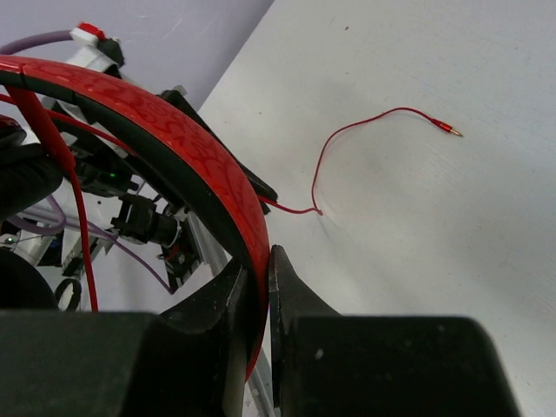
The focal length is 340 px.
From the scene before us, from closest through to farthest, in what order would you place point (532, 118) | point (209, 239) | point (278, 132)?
point (532, 118) → point (278, 132) → point (209, 239)

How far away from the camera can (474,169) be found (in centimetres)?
34.4

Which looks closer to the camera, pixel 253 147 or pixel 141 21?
pixel 253 147

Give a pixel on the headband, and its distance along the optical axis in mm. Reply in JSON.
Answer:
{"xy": [200, 165], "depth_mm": 101}

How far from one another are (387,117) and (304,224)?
0.180m

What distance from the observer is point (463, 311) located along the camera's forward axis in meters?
0.309

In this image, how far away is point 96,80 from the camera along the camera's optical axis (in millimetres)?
103

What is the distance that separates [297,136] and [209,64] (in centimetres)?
42.4

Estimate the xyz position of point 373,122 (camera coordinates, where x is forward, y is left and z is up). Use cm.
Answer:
(45.7, -12.8, 12.2)

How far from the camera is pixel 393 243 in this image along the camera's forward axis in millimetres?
380

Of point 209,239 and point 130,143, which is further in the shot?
point 209,239

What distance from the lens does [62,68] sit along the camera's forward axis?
0.102m

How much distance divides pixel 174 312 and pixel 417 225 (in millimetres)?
338

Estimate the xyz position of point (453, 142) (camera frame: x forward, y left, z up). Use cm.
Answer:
(36.8, -19.1, 7.7)

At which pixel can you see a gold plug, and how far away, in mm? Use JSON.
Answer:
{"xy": [452, 131], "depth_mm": 372}

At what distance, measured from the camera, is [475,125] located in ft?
1.174

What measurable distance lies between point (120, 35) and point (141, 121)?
78.7 cm

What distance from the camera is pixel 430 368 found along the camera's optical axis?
0.102 feet

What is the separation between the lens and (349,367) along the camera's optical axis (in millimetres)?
31
